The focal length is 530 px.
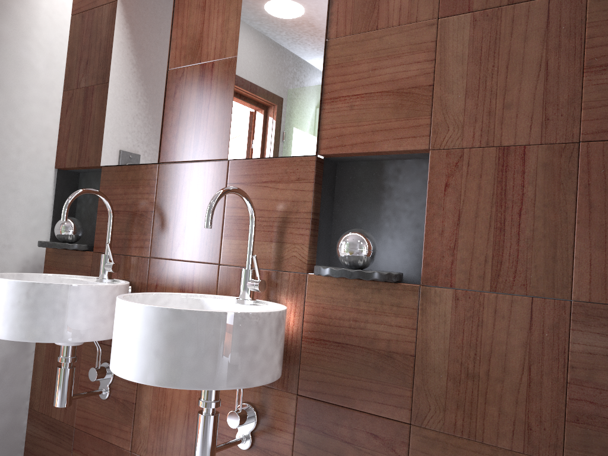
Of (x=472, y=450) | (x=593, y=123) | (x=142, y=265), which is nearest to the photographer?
(x=593, y=123)

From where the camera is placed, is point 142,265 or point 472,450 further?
point 142,265

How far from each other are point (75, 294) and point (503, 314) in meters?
1.14

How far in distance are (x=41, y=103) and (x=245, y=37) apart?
38.8 inches

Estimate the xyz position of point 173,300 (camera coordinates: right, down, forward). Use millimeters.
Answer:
(-363, 203, 1467)

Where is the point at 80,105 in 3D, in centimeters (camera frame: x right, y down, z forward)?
(-88, -48, 206)

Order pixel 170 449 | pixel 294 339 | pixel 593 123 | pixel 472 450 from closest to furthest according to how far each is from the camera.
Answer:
pixel 593 123 < pixel 472 450 < pixel 294 339 < pixel 170 449

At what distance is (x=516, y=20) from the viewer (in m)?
1.15

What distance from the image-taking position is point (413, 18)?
130 cm

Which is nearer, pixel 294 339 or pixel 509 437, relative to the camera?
pixel 509 437

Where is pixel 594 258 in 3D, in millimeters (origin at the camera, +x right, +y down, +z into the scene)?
(564, 59, 1023)

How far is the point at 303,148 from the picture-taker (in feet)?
4.71

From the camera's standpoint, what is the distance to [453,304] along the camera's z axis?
3.84 ft

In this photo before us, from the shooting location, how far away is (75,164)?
6.72 ft

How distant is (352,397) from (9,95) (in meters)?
1.67

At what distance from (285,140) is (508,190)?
24.4 inches

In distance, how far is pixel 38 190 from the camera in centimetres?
208

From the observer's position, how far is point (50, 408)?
1.99 metres

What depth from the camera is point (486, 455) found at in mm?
1105

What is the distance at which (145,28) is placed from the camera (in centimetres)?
187

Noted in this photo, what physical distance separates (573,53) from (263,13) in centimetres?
87

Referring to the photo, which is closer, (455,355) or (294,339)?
(455,355)

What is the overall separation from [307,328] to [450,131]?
0.61 m
